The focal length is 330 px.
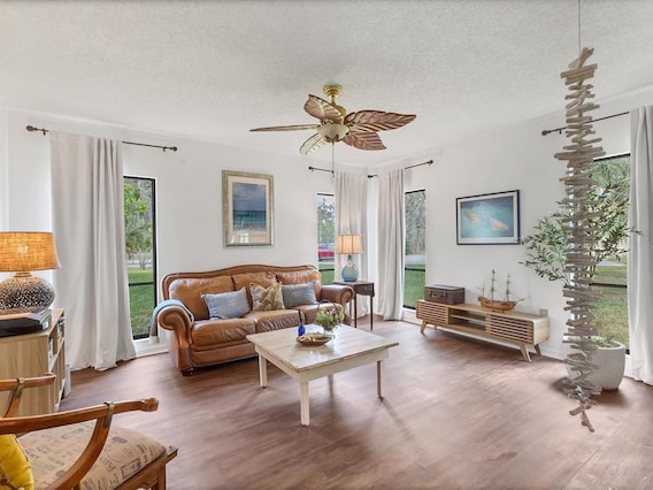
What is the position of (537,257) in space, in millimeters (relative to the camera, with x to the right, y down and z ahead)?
(2377, 135, 3769)

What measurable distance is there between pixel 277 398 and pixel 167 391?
1038 millimetres

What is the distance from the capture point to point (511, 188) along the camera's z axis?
4.10 m

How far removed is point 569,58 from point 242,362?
405cm

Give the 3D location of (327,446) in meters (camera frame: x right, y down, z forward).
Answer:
(0.00, 1.30, 2.13)

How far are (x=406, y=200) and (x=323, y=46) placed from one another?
369 cm

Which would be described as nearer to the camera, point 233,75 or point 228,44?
point 228,44

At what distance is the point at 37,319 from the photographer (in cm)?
205

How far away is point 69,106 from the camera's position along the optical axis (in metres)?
3.26

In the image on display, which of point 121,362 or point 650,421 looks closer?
point 650,421

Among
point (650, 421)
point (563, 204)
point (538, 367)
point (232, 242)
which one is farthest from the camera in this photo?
point (232, 242)

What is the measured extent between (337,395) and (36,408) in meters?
2.10

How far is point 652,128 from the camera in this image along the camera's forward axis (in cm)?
296

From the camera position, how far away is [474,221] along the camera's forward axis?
4486mm

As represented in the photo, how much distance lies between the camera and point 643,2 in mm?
1968

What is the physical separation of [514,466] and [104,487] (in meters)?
2.10

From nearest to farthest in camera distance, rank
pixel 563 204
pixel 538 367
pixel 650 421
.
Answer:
pixel 563 204 < pixel 650 421 < pixel 538 367

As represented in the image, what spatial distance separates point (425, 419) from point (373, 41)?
2.71 m

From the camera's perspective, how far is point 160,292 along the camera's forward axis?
414 centimetres

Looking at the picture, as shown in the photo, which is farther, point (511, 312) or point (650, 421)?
point (511, 312)

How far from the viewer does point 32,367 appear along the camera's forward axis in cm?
200

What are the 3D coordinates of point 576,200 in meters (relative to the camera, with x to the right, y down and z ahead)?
(0.76, -0.14, 1.02)

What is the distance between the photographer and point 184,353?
3.28 m
